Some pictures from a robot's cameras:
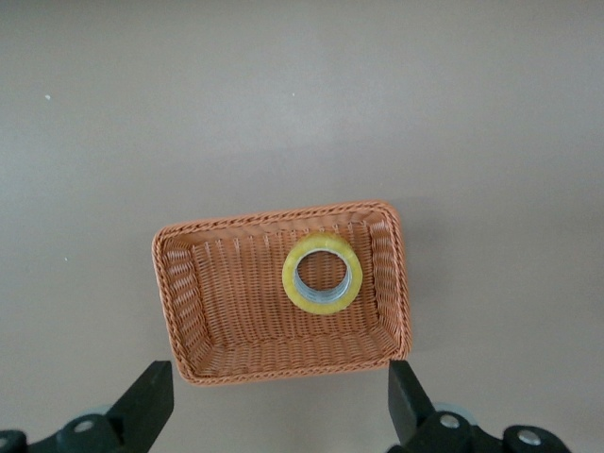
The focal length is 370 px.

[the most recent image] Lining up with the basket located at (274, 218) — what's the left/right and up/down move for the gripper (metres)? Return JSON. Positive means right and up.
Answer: {"right_m": -0.032, "up_m": 0.049}
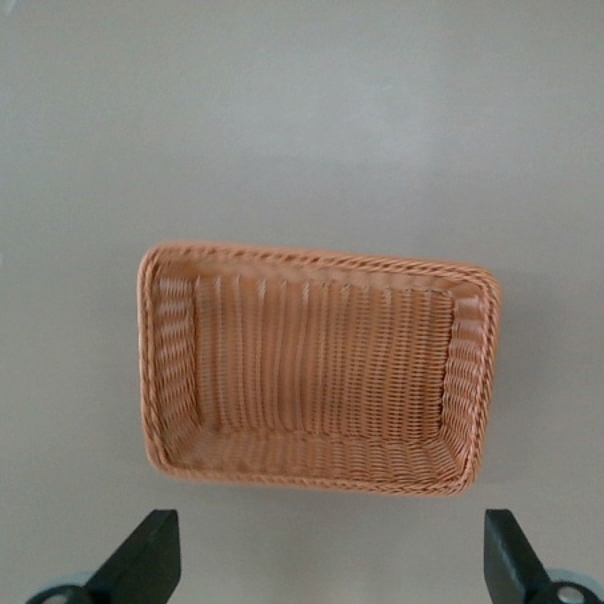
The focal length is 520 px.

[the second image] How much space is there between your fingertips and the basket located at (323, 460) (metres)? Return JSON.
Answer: {"estimate_m": 0.394}
